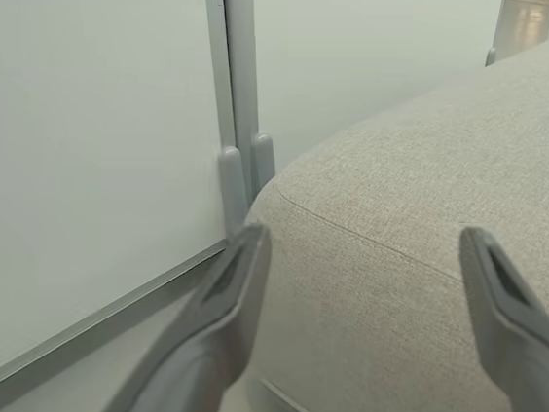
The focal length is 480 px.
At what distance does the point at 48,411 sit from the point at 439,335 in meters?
0.530

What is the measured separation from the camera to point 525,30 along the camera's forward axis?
3.019 metres

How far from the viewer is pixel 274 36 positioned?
73.2cm

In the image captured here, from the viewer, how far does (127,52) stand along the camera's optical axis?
1.900 feet

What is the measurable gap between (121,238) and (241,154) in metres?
0.222

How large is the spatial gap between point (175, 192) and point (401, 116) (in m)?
0.339

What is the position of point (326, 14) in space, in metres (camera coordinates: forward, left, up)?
(0.794, -0.088, 0.320)

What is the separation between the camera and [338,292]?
0.388 meters

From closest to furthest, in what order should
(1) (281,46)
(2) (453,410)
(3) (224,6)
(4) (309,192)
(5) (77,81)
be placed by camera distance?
(2) (453,410), (4) (309,192), (5) (77,81), (3) (224,6), (1) (281,46)

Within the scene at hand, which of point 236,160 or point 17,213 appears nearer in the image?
point 17,213

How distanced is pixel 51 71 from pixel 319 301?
368 mm

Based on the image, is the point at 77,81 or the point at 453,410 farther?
the point at 77,81

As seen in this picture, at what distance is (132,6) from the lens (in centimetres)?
56.6

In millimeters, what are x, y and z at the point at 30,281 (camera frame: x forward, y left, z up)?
(594, 279, -88)

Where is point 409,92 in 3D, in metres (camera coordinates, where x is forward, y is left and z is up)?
(1.084, -0.315, 0.268)

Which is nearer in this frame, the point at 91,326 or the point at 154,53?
the point at 154,53

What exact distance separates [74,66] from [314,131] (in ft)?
1.450

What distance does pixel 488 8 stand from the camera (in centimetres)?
123.6

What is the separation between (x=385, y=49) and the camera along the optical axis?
3.116 feet

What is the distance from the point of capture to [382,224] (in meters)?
0.382

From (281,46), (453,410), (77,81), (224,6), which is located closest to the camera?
(453,410)

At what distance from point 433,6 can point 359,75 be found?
0.953ft

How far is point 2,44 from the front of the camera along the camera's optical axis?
489 mm
